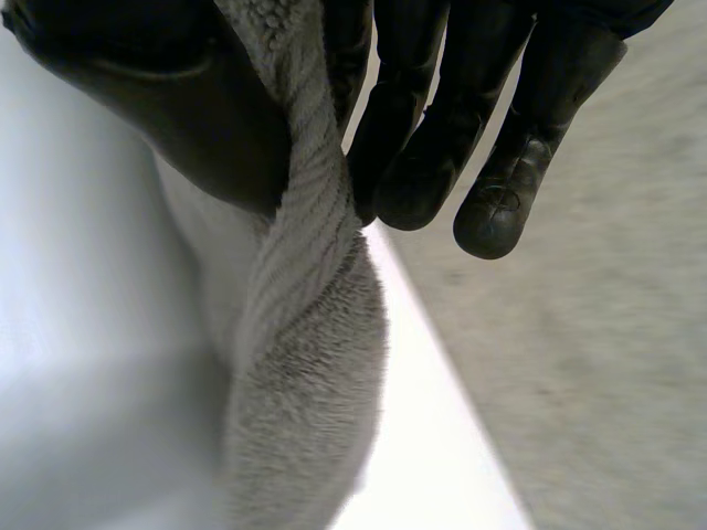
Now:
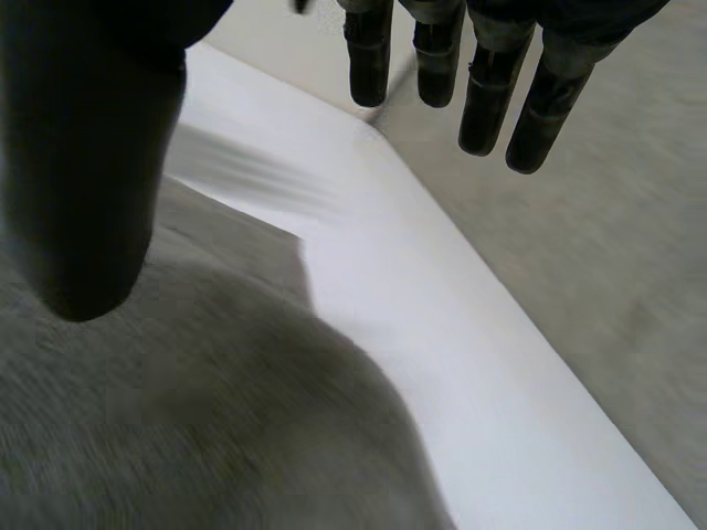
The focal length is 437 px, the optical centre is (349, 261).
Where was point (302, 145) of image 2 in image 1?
out of view
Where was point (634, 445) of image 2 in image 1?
[398, 258]
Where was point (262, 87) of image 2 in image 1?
out of view
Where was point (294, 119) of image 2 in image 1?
out of view
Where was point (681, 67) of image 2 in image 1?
out of view
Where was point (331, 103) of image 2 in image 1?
out of view
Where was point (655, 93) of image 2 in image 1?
out of view
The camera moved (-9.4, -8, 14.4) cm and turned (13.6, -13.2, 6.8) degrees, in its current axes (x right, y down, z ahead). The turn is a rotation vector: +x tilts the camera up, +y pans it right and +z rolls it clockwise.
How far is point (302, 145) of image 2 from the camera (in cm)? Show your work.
In image 1: out of view, so can't triangulate
Depth by eye: about 59.6 cm
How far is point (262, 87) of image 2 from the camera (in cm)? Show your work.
In image 1: out of view, so can't triangulate
Depth by eye: about 67.5 cm
